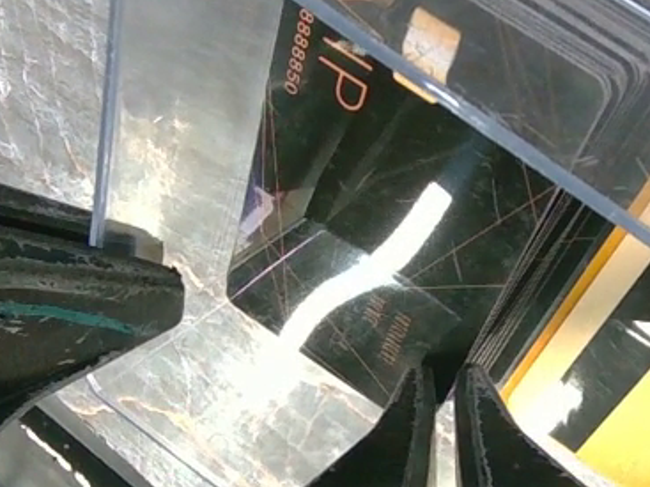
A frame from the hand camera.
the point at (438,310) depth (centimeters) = 13.7
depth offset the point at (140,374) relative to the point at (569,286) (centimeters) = 12.5
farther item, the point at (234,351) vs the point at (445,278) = point at (234,351)
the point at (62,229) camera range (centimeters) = 12.7
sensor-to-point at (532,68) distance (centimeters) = 11.2
